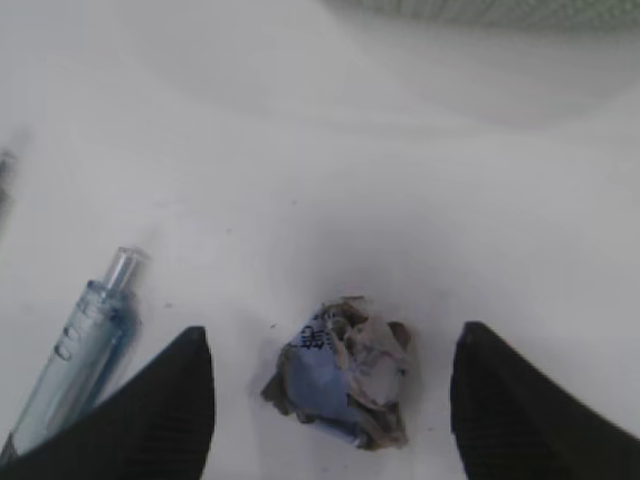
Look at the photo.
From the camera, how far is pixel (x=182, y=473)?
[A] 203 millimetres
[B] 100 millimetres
[B] 100 millimetres

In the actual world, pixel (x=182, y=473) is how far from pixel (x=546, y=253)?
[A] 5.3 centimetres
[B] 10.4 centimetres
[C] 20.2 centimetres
[B] 10.4 centimetres

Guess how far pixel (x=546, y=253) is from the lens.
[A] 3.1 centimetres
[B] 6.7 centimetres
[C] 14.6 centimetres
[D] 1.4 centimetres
[C] 14.6 centimetres

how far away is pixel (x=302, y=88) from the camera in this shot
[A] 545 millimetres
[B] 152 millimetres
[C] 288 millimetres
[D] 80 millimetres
[B] 152 millimetres

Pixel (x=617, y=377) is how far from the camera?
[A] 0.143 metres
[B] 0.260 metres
[A] 0.143 metres

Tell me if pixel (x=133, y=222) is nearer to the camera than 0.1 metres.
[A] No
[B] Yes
[A] No

